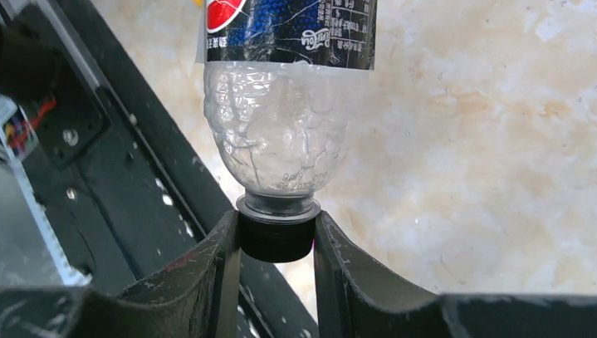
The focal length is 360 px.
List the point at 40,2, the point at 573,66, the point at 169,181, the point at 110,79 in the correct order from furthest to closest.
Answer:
the point at 40,2 → the point at 110,79 → the point at 169,181 → the point at 573,66

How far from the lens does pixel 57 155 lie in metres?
0.333

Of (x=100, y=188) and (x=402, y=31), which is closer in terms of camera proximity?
(x=402, y=31)

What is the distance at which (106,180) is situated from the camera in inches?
12.52

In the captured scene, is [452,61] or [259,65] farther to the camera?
[452,61]

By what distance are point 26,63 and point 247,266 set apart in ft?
1.153

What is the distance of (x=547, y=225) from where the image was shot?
0.219 m

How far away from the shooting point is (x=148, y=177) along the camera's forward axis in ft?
1.009

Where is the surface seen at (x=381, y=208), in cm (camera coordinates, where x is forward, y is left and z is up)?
(24.9, -5.7, -2.7)

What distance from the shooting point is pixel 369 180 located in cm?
25.5

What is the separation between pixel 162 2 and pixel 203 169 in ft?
0.573

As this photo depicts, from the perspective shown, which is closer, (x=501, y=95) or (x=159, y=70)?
(x=501, y=95)

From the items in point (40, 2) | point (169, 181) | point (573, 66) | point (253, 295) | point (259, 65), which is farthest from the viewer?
point (40, 2)

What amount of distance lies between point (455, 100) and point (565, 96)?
0.064m

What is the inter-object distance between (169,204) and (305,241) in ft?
0.671

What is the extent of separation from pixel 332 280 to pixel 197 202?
235 millimetres

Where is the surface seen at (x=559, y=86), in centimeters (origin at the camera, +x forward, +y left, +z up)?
(23.0, -16.6, 5.2)

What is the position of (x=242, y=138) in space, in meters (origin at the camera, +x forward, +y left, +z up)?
(0.110, 0.017, 0.009)

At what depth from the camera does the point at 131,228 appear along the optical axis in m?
0.302

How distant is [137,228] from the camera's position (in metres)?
0.300

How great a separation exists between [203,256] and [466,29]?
24.7cm

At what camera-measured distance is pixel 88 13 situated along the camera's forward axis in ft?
1.232

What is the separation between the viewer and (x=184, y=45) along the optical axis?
0.324 metres
